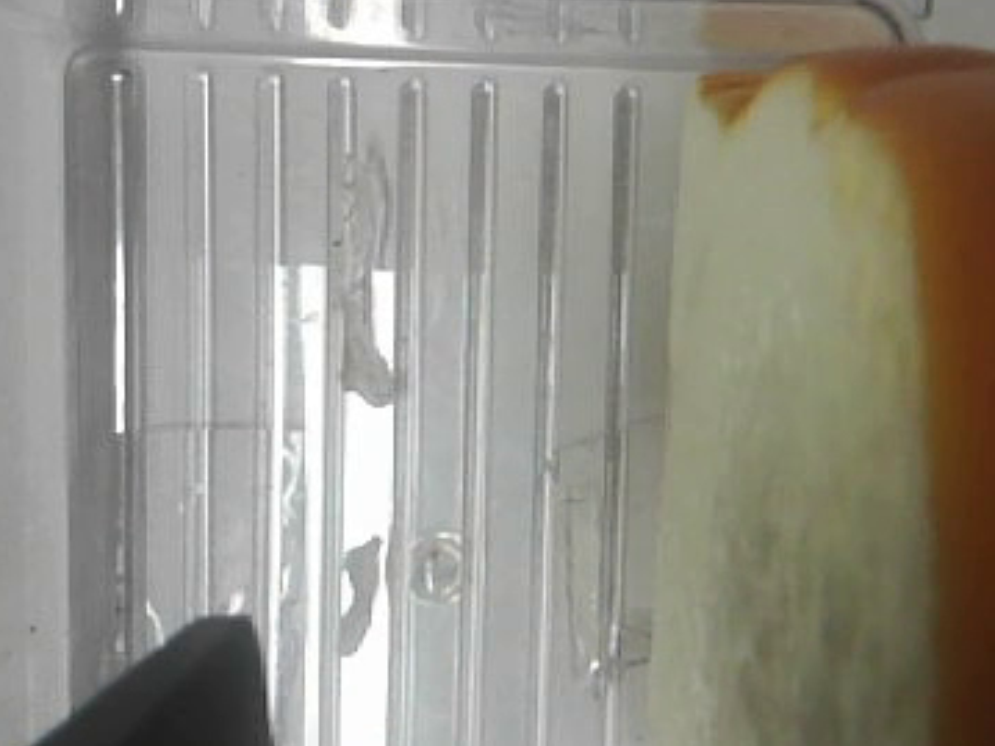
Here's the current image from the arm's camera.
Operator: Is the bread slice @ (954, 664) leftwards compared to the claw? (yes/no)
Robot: No
